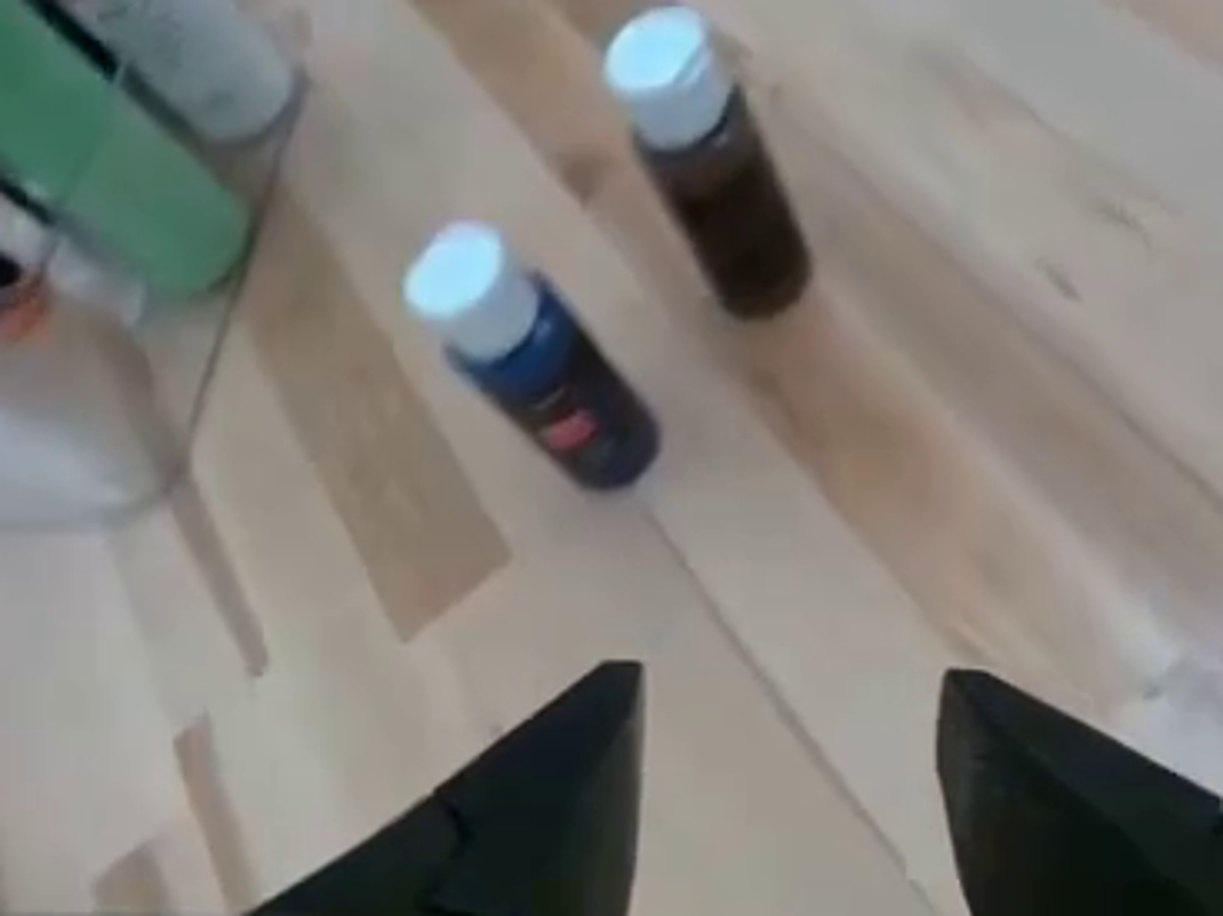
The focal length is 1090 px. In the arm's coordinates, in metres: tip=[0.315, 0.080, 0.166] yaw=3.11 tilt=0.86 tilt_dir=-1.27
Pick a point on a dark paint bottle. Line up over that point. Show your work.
Dark paint bottle: at (498, 314)
Where the gripper would land: (1009, 904)
Gap right in the image: about -0.095 m
Gap up in the image: about 0.129 m
Image right, in the arm's axes = (cos(yaw), sin(yaw)) = (cos(3.11), sin(3.11)) = (-1.000, 0.032)
Image up, in the arm's axes = (-sin(yaw), cos(yaw)) = (-0.032, -1.000)
Move = gap right * image right + gap up * image up = -0.095 * (-1.000, 0.032) + 0.129 * (-0.032, -1.000) = (0.091, -0.132) m
New position = tip + move = (0.315, 0.080) + (0.091, -0.132) = (0.406, -0.052) m
Length of the move = sqrt(0.091^2 + (-0.132)^2) = 0.160 m
Lined up before the move (within 0.02 m)? 0.160 >= 0.02, so no
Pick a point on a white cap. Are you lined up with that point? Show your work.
White cap: at (668, 74)
Where the gripper would land: (1009, 904)
Gap right in the image: about -0.049 m
Gap up in the image: about 0.185 m
Image right, in the arm's axes = (cos(yaw), sin(yaw)) = (cos(3.11), sin(3.11)) = (-1.000, 0.032)
Image up, in the arm's axes = (-sin(yaw), cos(yaw)) = (-0.032, -1.000)
Move = gap right * image right + gap up * image up = -0.049 * (-1.000, 0.032) + 0.185 * (-0.032, -1.000) = (0.043, -0.187) m
New position = tip + move = (0.315, 0.080) + (0.043, -0.187) = (0.358, -0.107) m
Length of the move = sqrt(0.043^2 + (-0.187)^2) = 0.192 m
Lined up (within 0.02 m)? 0.192 >= 0.02, so no
